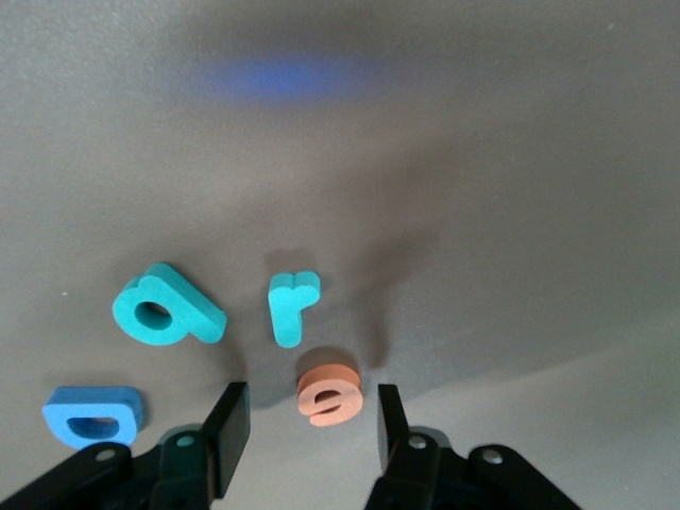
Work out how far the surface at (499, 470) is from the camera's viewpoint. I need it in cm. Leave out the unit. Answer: 10.1
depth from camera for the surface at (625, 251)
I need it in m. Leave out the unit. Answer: 0.139
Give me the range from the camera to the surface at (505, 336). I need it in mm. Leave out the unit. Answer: 155
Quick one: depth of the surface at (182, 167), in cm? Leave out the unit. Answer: 11.4
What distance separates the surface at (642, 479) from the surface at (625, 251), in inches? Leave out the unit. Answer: 6.0
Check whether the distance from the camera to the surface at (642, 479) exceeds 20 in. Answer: no
